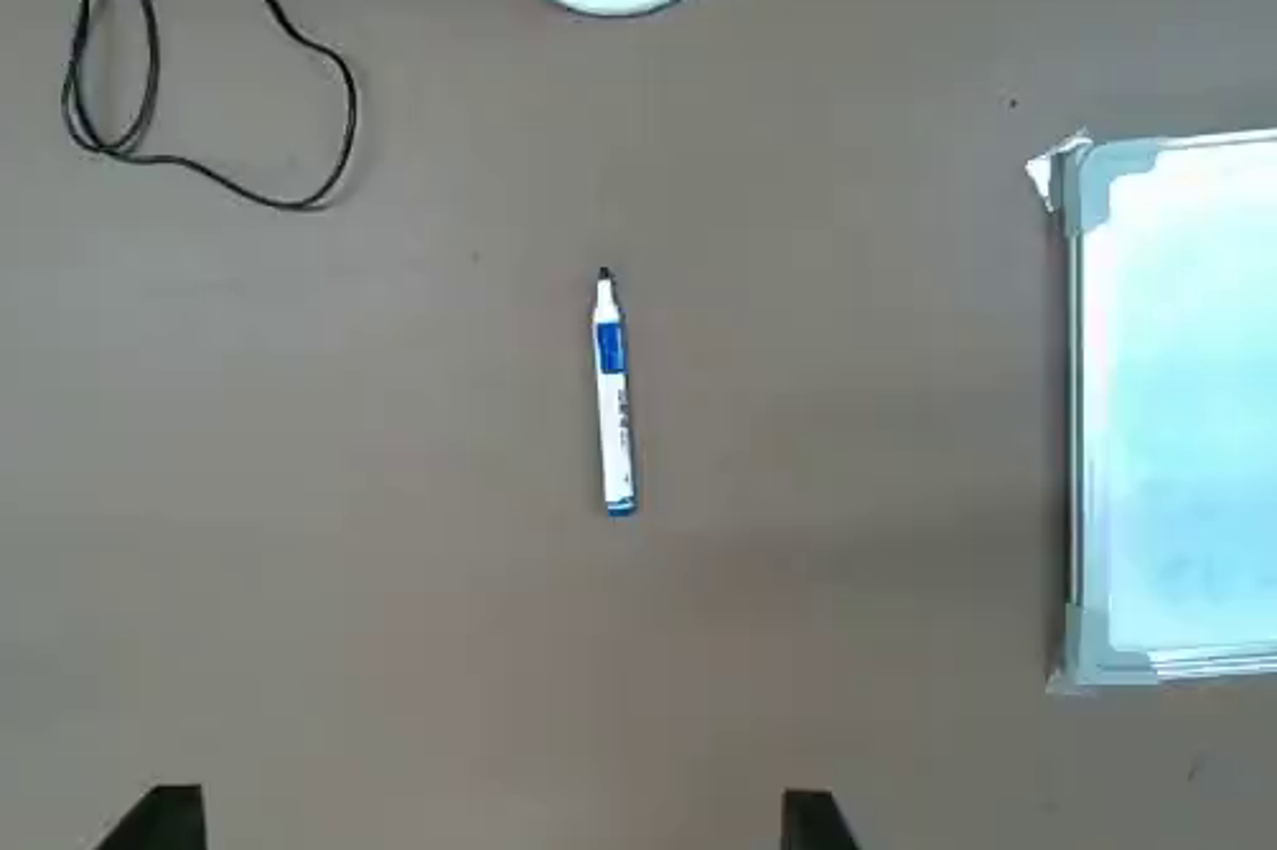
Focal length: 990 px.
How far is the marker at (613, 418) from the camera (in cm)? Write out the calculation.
Physical span ≈ 13.6 cm
Edge pixels: (604, 268), (620, 514)
Apparent span = √((620 − 604)² + (514 − 268)²) = 247 px
Depth = focal length × physical span / apparent span = 990 × 13.6 / 247 = 54.5 cm
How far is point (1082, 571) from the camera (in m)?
0.545
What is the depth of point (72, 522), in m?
0.581
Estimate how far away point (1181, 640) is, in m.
0.550
